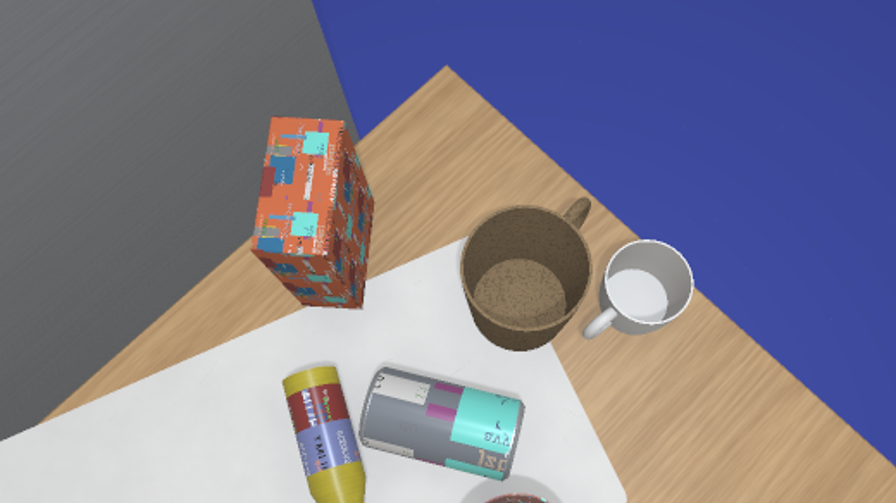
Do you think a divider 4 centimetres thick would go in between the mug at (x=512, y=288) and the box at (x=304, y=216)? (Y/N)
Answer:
Y.
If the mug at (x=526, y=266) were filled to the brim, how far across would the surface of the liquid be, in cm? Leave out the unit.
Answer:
9
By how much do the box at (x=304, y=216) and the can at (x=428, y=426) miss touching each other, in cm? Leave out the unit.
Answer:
6
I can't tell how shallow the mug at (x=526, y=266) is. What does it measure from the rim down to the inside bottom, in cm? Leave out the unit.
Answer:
10
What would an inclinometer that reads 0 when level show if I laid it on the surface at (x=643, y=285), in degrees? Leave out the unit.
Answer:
0
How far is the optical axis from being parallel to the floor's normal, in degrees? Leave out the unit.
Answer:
19
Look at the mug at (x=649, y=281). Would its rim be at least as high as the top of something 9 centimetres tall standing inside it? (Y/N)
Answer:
N.
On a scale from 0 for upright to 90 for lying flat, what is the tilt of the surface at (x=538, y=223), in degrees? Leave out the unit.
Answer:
3
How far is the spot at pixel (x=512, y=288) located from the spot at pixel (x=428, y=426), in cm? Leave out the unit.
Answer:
16
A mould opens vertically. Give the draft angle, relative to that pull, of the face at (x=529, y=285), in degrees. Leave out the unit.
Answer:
90
